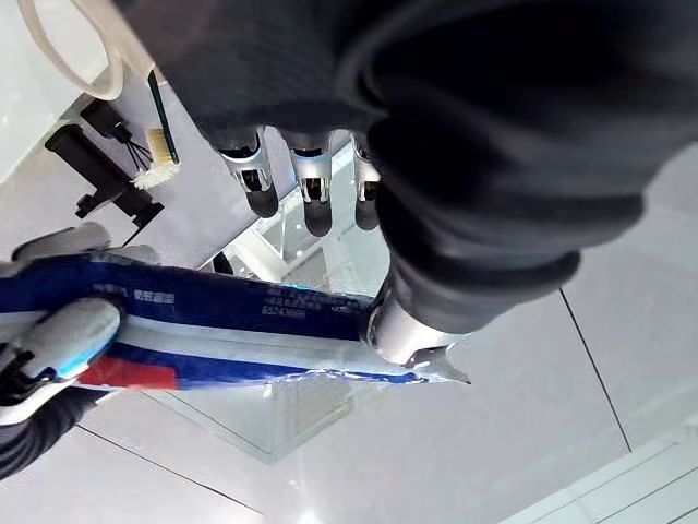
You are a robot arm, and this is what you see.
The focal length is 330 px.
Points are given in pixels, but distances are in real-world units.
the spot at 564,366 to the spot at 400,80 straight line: 47in
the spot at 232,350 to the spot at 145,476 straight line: 50in
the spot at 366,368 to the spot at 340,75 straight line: 3in
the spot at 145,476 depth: 41in
